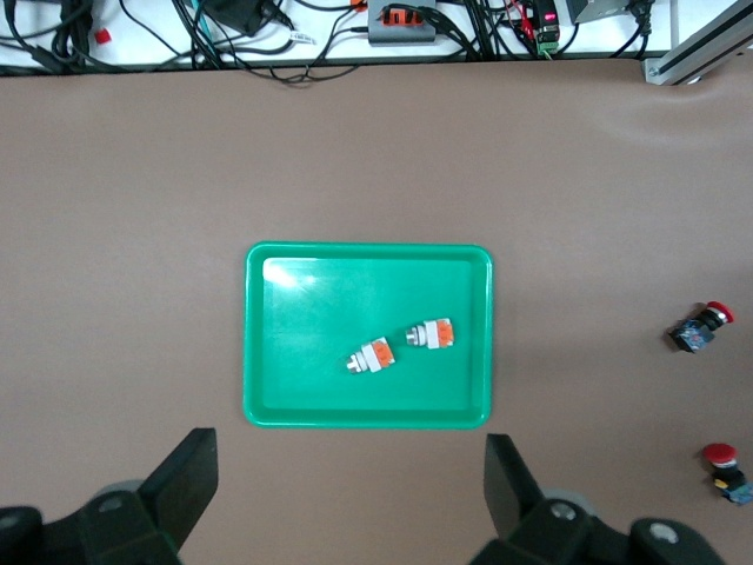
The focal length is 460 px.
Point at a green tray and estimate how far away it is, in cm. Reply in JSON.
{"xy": [320, 299], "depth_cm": 64.2}
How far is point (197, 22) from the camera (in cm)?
61.2
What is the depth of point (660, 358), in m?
0.657
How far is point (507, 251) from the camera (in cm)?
65.1
